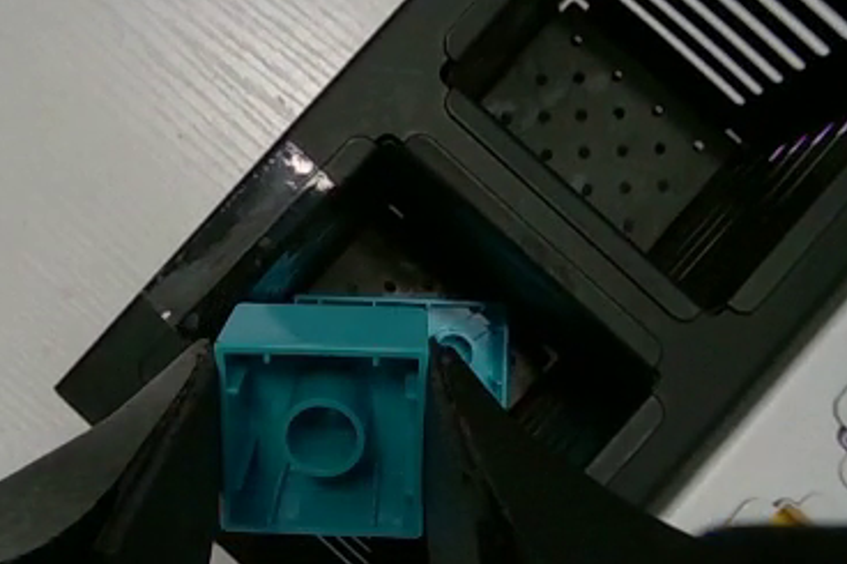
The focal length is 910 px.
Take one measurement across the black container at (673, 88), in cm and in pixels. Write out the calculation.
Actual size ~ 10.8 cm
Edge pixels: (357, 57), (745, 407)
Size in pixels = sqrt((745 - 357)**2 + (407 - 57)**2) = 523 px
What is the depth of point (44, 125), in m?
0.32
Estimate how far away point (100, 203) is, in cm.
31.7
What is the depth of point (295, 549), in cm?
18.3
